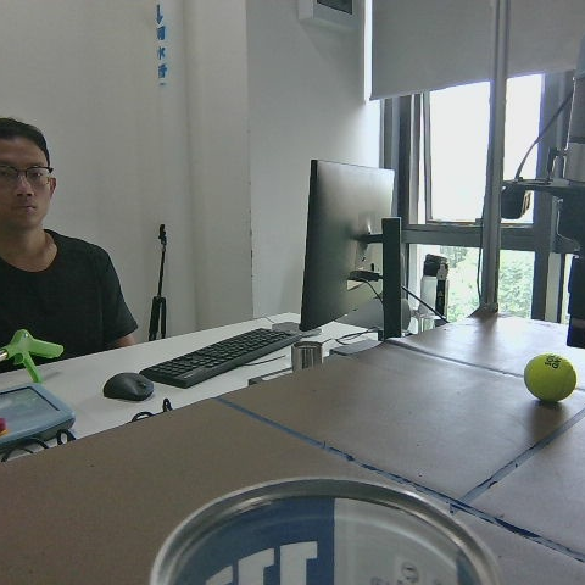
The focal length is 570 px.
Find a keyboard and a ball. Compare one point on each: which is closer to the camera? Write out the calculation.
Keyboard: pixel (217, 358), depth ≈ 130.5 cm
Ball: pixel (550, 374), depth ≈ 76.6 cm
Depths: 76.6 < 130.5
Closer: ball
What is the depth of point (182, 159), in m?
2.619
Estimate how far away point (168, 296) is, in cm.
279.7
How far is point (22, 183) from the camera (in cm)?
131.2
